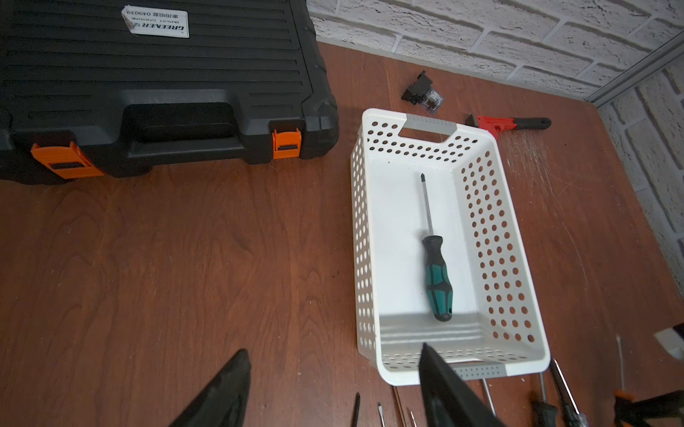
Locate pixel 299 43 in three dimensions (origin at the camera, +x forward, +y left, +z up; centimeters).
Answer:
(32.4, 5.0, 22.4)

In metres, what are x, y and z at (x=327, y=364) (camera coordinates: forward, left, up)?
(0.288, 0.011, -0.162)

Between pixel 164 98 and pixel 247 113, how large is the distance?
3.38 inches

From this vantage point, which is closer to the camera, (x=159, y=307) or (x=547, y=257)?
(x=159, y=307)

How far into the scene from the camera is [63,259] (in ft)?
0.853

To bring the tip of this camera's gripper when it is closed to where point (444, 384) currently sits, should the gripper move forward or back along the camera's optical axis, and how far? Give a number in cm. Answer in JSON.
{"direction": "back", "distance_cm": 2.1}

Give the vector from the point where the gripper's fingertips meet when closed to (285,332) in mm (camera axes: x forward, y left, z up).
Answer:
(194, 61, -75)

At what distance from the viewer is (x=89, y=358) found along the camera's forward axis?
24.1 centimetres

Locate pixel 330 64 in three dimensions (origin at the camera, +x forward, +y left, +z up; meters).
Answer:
(0.437, 0.013, 0.265)

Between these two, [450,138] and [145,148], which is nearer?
[145,148]

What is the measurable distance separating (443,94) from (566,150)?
305 mm

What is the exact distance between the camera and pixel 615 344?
0.395 m

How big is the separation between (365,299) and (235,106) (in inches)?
10.18

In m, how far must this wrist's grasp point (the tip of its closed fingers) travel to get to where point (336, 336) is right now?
0.222

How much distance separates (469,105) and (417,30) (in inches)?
6.97

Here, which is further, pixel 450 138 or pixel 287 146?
pixel 450 138

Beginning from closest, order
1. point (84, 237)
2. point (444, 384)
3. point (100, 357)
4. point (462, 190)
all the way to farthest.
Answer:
point (444, 384) < point (100, 357) < point (84, 237) < point (462, 190)

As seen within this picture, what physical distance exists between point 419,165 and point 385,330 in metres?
0.252

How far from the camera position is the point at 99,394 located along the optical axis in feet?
0.768

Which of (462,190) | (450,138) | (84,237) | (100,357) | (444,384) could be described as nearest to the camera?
(444,384)

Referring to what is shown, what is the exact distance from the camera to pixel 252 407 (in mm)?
258

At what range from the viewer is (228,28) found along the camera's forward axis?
0.998ft

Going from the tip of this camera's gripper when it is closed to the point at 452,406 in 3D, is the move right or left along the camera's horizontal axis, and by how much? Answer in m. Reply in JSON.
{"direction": "right", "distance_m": 0.034}

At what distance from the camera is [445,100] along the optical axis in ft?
1.568

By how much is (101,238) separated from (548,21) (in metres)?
0.850

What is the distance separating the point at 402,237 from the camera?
1.170 feet

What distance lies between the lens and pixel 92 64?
0.819ft
